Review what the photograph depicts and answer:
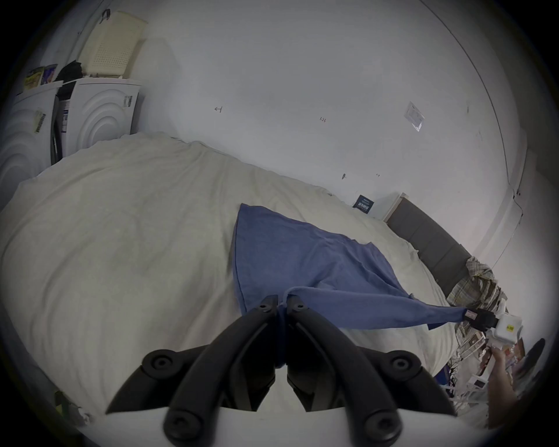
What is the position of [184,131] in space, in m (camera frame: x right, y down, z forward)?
(-0.637, -0.617, 0.877)

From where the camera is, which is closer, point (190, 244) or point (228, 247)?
point (190, 244)

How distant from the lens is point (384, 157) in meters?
1.06

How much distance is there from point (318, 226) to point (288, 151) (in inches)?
25.17

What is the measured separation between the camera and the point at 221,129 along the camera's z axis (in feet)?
2.97

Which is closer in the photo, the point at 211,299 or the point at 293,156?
the point at 211,299

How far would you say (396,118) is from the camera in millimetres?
882

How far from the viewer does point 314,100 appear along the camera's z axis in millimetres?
841

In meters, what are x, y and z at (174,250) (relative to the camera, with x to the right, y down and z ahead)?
(-0.197, 0.048, 0.266)

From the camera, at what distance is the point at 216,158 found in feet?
2.54

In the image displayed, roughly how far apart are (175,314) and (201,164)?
61.1 cm

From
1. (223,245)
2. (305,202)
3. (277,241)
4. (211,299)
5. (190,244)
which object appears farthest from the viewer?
(305,202)

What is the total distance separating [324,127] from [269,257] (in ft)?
3.19

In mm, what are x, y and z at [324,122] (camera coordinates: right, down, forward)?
(291, -660, 924)

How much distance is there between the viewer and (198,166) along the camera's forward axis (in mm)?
596

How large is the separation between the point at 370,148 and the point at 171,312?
135.8 centimetres

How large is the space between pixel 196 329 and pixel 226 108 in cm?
110.5

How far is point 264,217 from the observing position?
0.47 m

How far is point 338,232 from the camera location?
0.66m

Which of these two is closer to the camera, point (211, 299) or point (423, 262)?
point (211, 299)

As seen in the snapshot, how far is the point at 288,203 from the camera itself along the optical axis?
666 mm

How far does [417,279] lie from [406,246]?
1.190 feet

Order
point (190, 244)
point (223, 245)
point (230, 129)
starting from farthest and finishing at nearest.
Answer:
point (230, 129) → point (223, 245) → point (190, 244)
